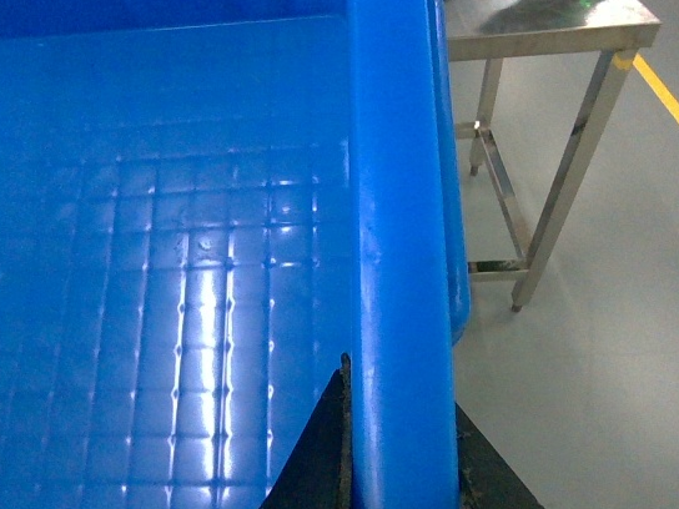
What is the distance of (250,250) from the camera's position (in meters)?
0.254

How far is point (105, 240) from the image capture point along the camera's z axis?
0.862 ft

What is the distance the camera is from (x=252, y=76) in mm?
283

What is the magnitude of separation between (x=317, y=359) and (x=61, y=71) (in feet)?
0.750

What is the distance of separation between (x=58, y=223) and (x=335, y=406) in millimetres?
246

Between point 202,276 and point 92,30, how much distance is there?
0.172m

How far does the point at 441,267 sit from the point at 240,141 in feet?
0.706

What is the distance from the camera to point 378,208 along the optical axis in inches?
3.30

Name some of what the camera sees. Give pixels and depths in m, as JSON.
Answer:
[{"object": "steel table", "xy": [546, 28], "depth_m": 0.756}]

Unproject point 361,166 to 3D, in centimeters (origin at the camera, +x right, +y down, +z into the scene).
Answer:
(0.4, -1.5, 8.7)

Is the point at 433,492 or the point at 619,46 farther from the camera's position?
the point at 619,46

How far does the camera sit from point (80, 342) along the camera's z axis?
9.70 inches

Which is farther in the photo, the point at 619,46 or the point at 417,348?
the point at 619,46

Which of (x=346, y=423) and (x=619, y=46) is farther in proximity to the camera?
(x=619, y=46)

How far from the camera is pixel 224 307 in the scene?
24.5 centimetres

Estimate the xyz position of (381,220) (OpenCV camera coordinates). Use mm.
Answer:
(7, -6, 83)

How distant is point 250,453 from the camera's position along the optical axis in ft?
0.724

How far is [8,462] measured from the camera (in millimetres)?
230
